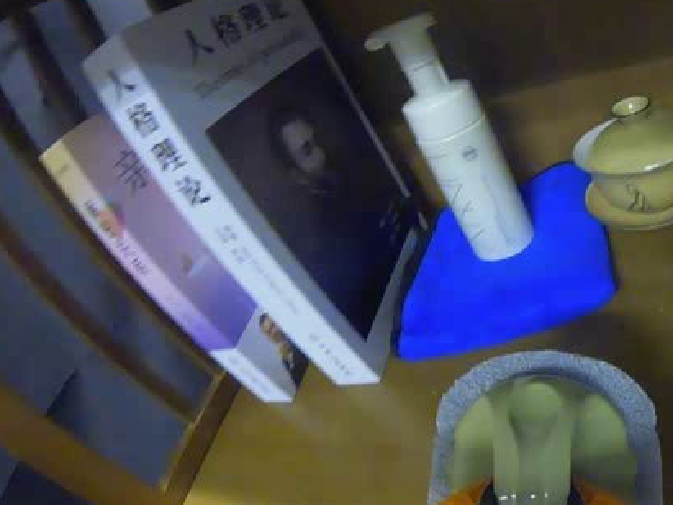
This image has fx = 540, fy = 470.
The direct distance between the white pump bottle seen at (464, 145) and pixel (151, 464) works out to 12 inches.
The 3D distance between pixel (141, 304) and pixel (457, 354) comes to 8 inches.
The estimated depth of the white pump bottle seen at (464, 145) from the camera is 11 inches.
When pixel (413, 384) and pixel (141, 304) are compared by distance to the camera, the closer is pixel (413, 384).
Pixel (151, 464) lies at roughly 13 inches from the camera.
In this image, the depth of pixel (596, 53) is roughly 12 inches.
